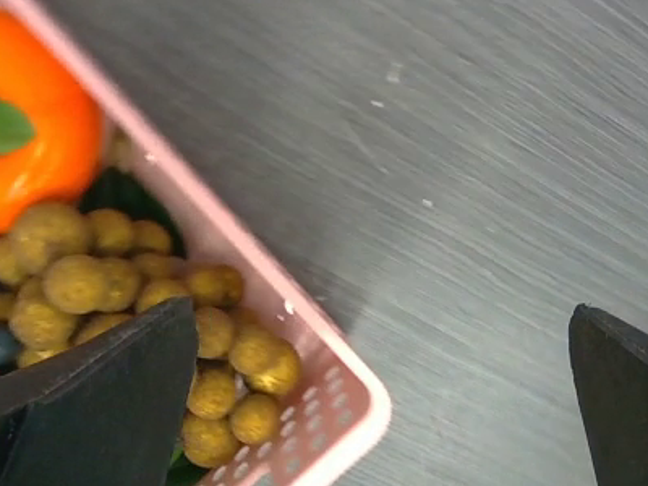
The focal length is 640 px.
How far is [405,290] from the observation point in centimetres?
32.9

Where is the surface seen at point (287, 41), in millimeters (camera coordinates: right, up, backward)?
(-17, 97, -308)

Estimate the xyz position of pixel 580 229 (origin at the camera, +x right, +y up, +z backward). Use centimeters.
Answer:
(13.8, 0.7, -32.9)

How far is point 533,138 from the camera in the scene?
12.62 inches

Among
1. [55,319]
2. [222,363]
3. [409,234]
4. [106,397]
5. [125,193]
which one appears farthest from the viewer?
[409,234]

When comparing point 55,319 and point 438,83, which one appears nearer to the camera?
point 55,319

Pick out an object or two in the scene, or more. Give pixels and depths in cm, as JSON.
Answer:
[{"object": "basket", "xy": [342, 394], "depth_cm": 27.9}]

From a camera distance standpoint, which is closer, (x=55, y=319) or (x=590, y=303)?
(x=55, y=319)

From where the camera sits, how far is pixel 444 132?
31.8cm

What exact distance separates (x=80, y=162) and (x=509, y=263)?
0.21 metres

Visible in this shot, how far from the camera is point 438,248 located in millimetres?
327

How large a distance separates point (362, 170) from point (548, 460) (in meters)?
0.20

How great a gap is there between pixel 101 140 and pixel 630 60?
0.857ft

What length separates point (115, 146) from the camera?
11.91 inches

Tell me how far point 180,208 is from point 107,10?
9.6 cm

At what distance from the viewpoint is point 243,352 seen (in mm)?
268

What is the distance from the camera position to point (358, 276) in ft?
1.07

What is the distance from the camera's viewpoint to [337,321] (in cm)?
33.0
